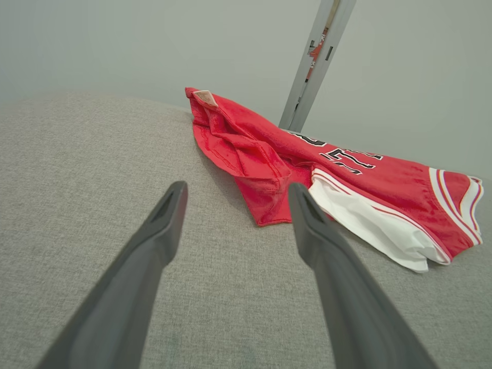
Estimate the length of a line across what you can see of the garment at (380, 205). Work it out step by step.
Physical span ≈ 33.6 cm
Edges: (200, 147), (481, 238)
Apparent span = √((481 - 200)² + (238 - 147)²) = 295 px
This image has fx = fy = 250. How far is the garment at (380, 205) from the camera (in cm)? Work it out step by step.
Distance from the camera = focal length × physical span / apparent span = 250 × 33.6 / 295 = 28.5 cm
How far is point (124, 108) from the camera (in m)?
0.387
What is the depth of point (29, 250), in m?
0.176
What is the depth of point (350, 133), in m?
0.781
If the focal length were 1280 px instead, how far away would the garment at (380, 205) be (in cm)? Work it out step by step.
Distance from the camera = focal length × physical span / apparent span = 1280 × 33.6 / 295 = 145.8 cm
